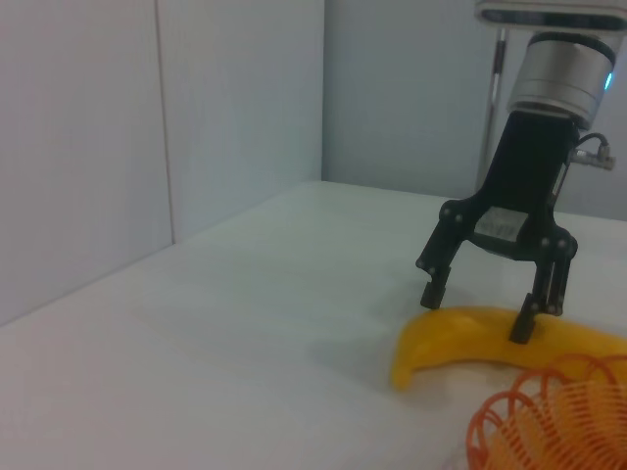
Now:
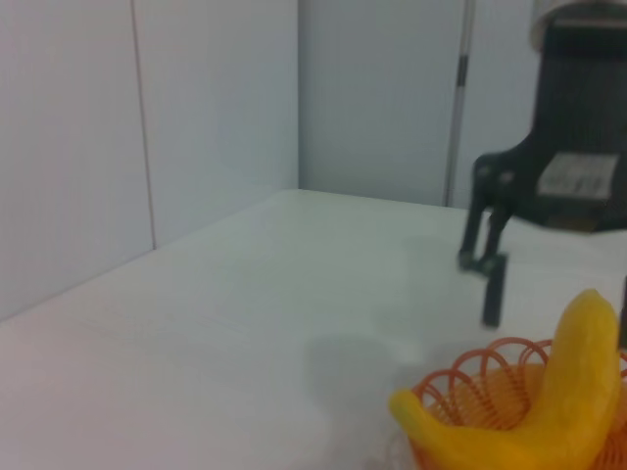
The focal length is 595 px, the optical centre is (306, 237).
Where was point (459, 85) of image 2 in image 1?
[496, 74]
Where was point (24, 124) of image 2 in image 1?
[37, 110]
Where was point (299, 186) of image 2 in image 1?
[322, 177]
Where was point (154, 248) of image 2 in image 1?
[173, 242]
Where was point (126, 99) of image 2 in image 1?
[146, 85]
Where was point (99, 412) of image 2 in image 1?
[114, 428]
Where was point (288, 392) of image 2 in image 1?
[320, 409]
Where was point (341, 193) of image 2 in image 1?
[365, 187]
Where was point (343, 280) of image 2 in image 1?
[373, 282]
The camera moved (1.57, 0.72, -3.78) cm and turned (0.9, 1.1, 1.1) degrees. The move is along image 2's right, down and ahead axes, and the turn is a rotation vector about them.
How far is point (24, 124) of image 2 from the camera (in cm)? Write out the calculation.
Match in image 1: (37, 110)
Lens distortion: small
Without the rotation = (37, 110) rotated by (-0.9, -1.1, -1.1) degrees = (22, 124)
Shift in x = 22 - 24 = -2 px, too small to triangulate
Depth ~ 49.8 cm
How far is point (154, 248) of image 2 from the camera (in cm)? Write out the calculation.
Match in image 1: (173, 242)
Lens distortion: small
Without the rotation = (173, 242) rotated by (-0.9, -1.1, -1.1) degrees = (161, 254)
Shift in x = 161 - 154 = 7 px, too small to triangulate
Depth ~ 67.8 cm
